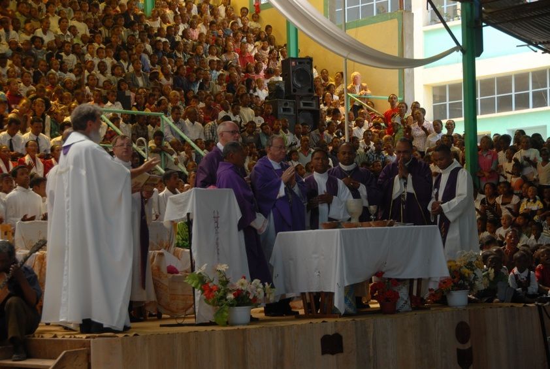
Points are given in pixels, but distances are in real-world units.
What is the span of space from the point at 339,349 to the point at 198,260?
51.6 inches

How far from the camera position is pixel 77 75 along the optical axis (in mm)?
14773

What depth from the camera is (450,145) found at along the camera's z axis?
1588 centimetres

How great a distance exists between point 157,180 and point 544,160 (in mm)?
8840

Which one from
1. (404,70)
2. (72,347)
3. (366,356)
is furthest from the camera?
(404,70)

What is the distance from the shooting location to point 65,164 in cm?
648

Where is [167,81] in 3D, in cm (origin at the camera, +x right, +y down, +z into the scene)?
(-198, -189, 1664)

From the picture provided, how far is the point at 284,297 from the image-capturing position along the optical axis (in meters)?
7.79

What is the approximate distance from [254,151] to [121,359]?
8.93m

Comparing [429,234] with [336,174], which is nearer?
[429,234]

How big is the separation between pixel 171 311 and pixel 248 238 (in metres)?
1.01

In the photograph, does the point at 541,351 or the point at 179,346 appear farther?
the point at 541,351

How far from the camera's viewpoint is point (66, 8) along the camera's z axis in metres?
16.6

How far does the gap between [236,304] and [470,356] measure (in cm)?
233

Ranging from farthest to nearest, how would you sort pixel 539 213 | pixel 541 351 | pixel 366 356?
pixel 539 213
pixel 541 351
pixel 366 356

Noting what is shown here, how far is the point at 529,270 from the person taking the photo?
356 inches

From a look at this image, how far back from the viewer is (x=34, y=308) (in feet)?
21.2

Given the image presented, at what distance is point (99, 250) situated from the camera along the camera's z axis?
6273 millimetres

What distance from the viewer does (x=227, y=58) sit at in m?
18.9

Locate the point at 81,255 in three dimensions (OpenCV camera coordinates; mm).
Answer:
(-1344, 494, 6254)

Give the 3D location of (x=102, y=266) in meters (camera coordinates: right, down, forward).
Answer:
(-1.20, 0.57, 6.27)

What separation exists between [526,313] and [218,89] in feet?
33.1

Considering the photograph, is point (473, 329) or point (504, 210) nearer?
point (473, 329)
